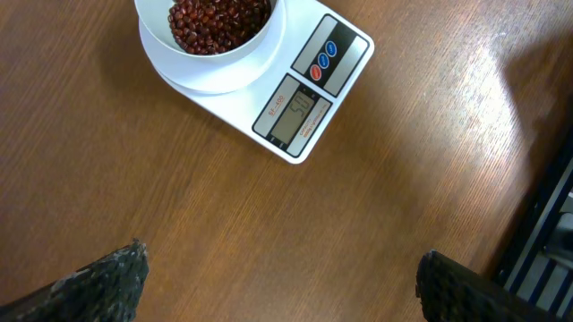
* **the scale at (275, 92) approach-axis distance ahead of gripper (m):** 0.220
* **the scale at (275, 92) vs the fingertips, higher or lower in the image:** higher
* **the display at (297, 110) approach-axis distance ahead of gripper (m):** 0.215
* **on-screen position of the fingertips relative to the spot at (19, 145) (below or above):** below
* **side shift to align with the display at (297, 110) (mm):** right 11
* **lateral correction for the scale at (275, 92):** left
